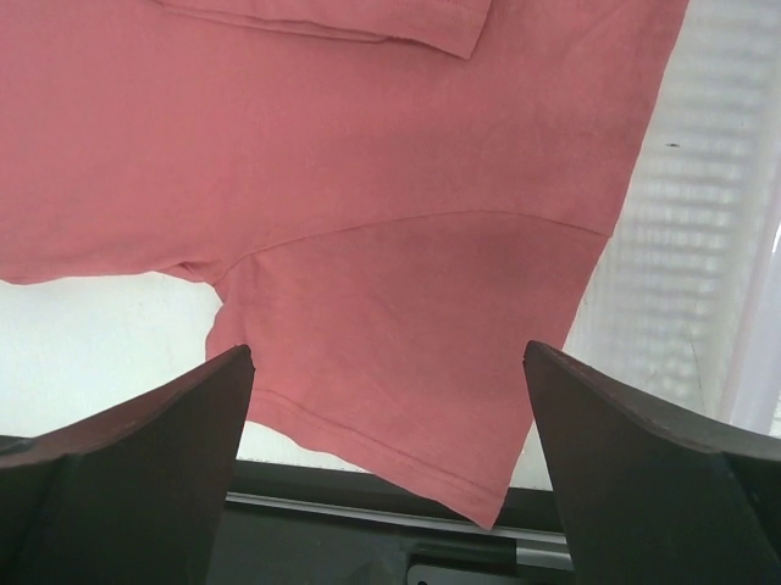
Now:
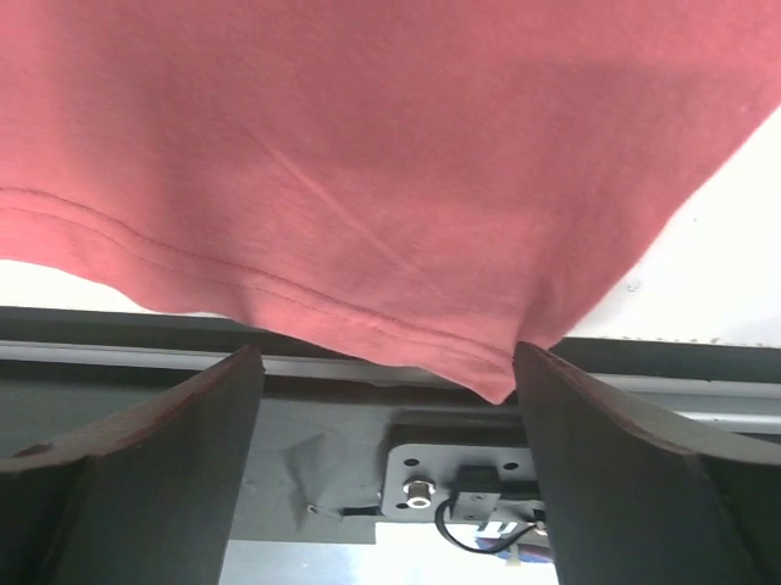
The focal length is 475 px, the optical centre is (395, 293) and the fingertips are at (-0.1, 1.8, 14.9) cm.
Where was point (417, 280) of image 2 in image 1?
[427, 435]
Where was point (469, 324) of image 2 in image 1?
[459, 465]
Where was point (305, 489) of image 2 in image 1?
out of view
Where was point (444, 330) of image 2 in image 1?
[447, 469]
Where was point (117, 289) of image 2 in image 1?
[290, 437]
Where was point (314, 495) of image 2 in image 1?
out of view
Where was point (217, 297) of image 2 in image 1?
[333, 443]
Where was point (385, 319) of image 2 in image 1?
[413, 459]
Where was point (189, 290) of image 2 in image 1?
[322, 438]
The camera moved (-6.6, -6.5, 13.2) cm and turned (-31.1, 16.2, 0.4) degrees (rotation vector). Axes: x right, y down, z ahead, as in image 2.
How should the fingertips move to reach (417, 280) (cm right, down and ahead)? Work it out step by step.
Match in image 1: (427, 435)
Lens distortion: small
Corrected for the turn = (427, 435) rotated by (31.1, -16.2, -0.4) degrees = (288, 169)
Parallax in x = 288 − 417 = -129 px
Pixels from centre = 288 − 395 = -107 px
Depth = (focal length × move right − pixels from centre × move ahead) / parallax = (475 × (-6.6) − (-107) × 13.2) / (-129) = (-3135 − (-1412.4)) / (-129) = -1722.6 / (-129) = 13.4 cm
Right of the camera = (x − centre x) × depth / focal length = (417 − 395) × 13.4 / 475 = 0.6 cm
Down from the camera = (y − centre y) × depth / focal length = (280 − 293) × 13.4 / 475 = -0.4 cm
Offset = (right, down, depth) − fingertips = (0.6, -0.4, 13.4) − (-0.1, 1.8, 14.9) = (0.7, -2.2, -1.5) cm
Is that point where the fingertips would close? no
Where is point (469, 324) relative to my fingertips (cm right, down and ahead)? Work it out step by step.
Match in image 1: (459, 465)
Lens distortion: small
Corrected for the turn = (459, 465) rotated by (31.1, -16.2, -0.4) degrees = (321, 197)
Parallax in x = 321 − 469 = -148 px
Pixels from centre = 321 − 395 = -74 px
Depth = (focal length × move right − pixels from centre × move ahead) / parallax = (475 × (-6.6) − (-74) × 13.2) / (-148) = (-3135 − (-976.8)) / (-148) = -2158.2 / (-148) = 14.6 cm
Right of the camera = (x − centre x) × depth / focal length = (469 − 395) × 14.6 / 475 = 2.3 cm
Down from the camera = (y − centre y) × depth / focal length = (324 − 293) × 14.6 / 475 = 1.0 cm
Offset = (right, down, depth) − fingertips = (2.3, 1.0, 14.6) − (-0.1, 1.8, 14.9) = (2.4, -0.8, -0.3) cm
Is that point where the fingertips would close? maybe
